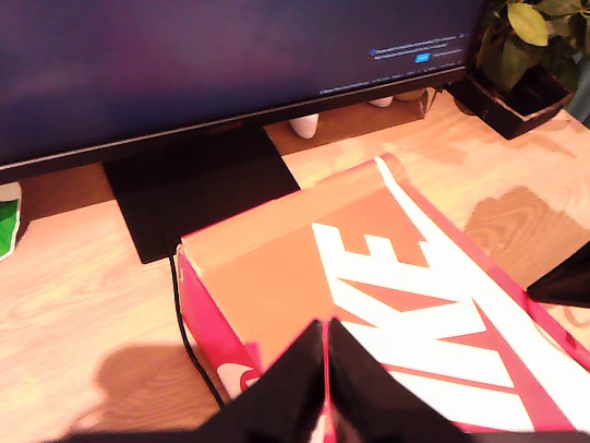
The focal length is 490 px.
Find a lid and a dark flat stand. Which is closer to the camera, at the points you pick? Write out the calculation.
Lid: pixel (433, 285), depth ~ 37.5 cm
Dark flat stand: pixel (192, 181), depth ~ 52.8 cm
Comparison: 37.5 < 52.8
Closer: lid
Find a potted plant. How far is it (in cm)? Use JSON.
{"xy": [545, 22], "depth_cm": 53.4}
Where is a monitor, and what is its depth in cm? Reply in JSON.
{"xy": [202, 35], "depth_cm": 35.2}
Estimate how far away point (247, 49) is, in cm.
38.0
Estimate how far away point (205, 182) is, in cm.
53.0
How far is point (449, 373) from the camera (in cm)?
33.3
